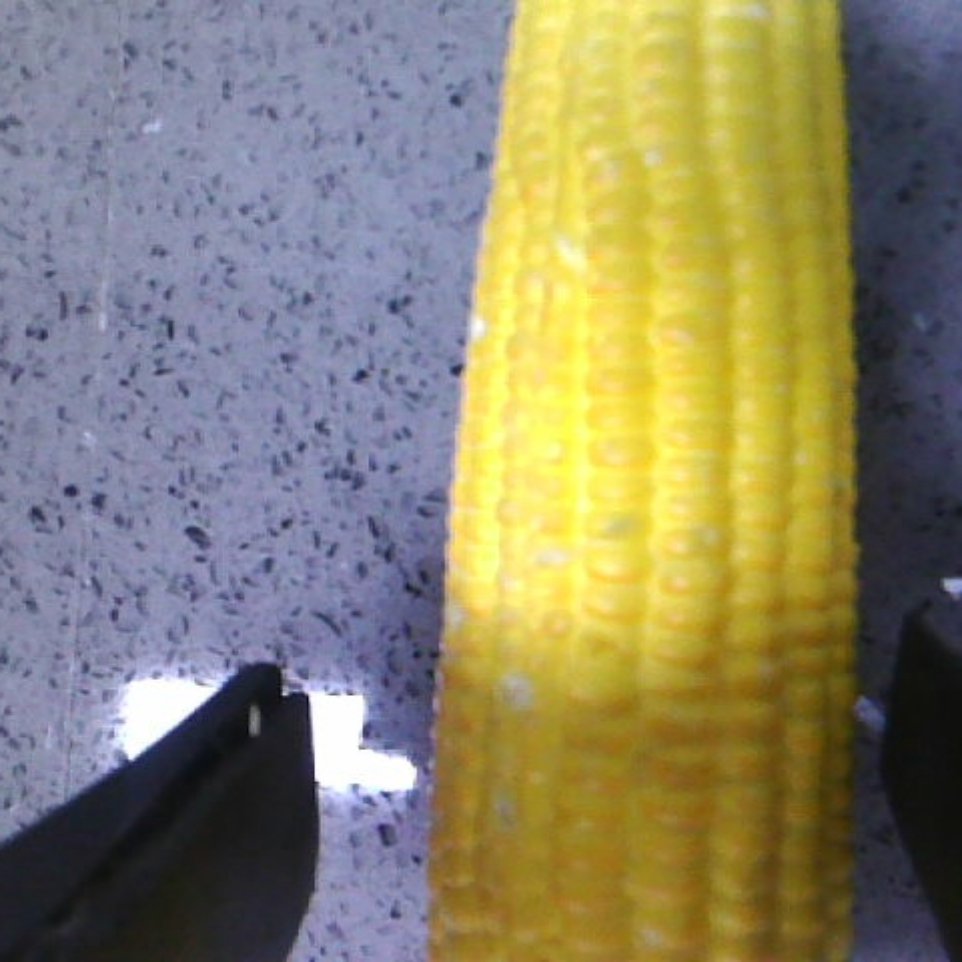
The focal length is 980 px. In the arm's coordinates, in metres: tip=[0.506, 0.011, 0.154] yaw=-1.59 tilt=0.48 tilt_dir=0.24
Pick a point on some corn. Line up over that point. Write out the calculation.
Corn: at (652, 502)
Where the gripper would land: (599, 728)
Offset right in the image ≈ 0.007 m
Offset up in the image ≈ 0.026 m
Image right, in the arm's axes = (cos(yaw), sin(yaw)) = (cos(-1.59), sin(-1.59)) = (-0.019, -1.000)
Image up, in the arm's axes = (-sin(yaw), cos(yaw)) = (1.000, -0.019)
Move = offset right × image right + offset up × image up = 0.007 × (-0.019, -1.000) + 0.026 × (1.000, -0.019) = (0.026, -0.007) m
Target = tip + move = (0.506, 0.011) + (0.026, -0.007) = (0.532, 0.004) m
Length of the move = √(0.026² + (-0.007)²) = 0.027 m
Lined up before moving (within 0.02 m)? 0.027 ≥ 0.02, so no
